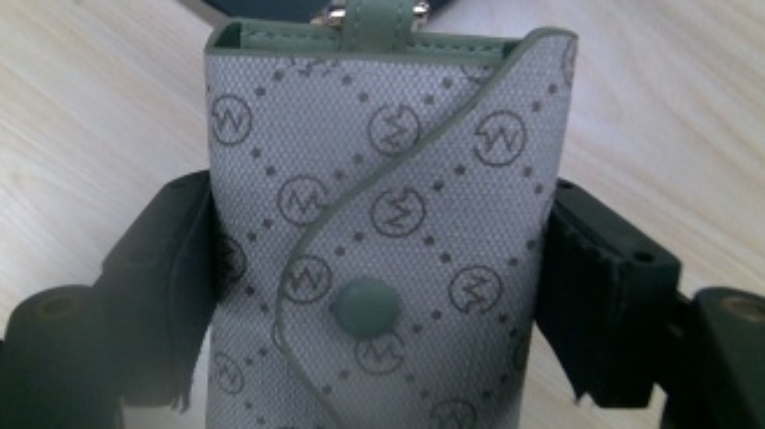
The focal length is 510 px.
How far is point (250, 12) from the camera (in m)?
0.198
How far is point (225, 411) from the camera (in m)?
0.090
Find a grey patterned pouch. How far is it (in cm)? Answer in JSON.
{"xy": [385, 124], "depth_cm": 7.6}
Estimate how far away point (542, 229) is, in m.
0.082
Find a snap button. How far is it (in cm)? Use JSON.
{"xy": [365, 308], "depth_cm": 8.0}
